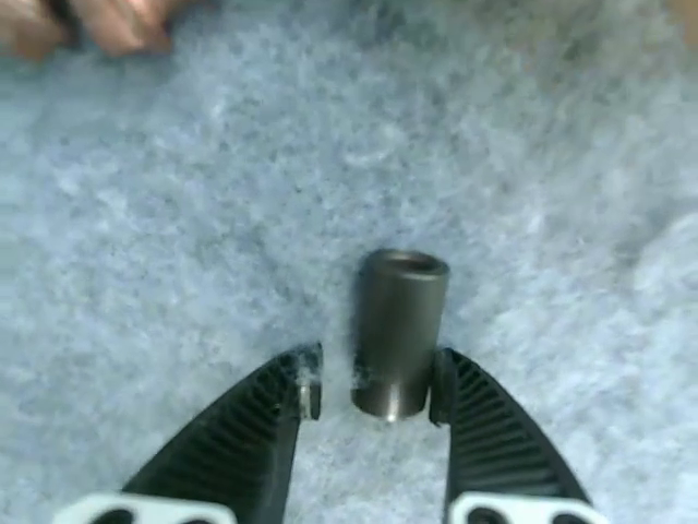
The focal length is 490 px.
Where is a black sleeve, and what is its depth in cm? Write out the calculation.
Pixel: (398, 326)
Edges: (379, 417), (406, 250)
Apparent size = sqrt((406 - 379)**2 + (417 - 250)**2) = 169 px
True size ~ 3.8 cm
Depth = focal length * true size / apparent size = 490 * 3.8 / 169 = 11.0 cm
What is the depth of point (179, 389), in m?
0.122
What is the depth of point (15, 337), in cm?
11.8
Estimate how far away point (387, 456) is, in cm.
12.9
